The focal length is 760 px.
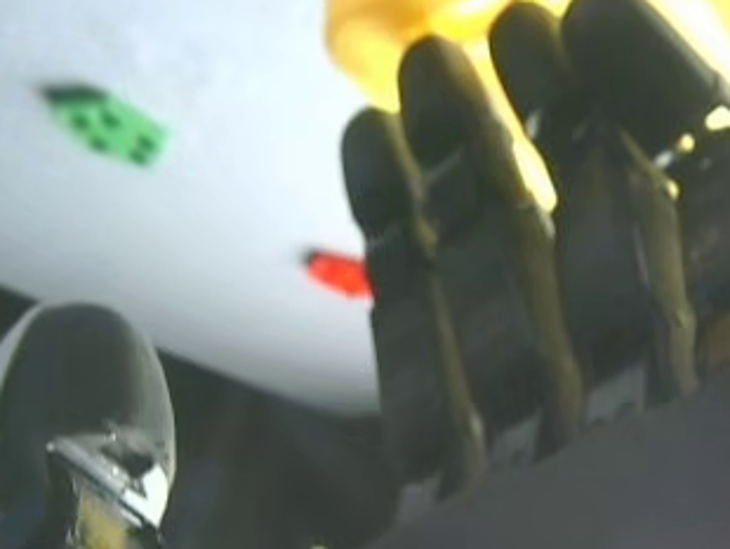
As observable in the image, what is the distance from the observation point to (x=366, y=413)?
849 millimetres

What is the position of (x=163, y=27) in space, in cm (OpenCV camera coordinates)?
(-7.6, -9.4, 31.0)

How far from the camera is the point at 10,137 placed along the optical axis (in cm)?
43.0

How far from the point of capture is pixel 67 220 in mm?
516

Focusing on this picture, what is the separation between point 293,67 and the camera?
12.21 inches

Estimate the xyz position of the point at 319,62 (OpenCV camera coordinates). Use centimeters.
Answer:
(-1.7, -8.1, 30.2)

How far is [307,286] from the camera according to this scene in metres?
0.522

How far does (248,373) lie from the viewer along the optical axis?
786mm

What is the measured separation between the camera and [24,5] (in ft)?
1.055

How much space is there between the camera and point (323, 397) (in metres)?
0.807

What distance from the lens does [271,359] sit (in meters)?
0.722

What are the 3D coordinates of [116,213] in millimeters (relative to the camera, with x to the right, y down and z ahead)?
(-148, -36, 488)
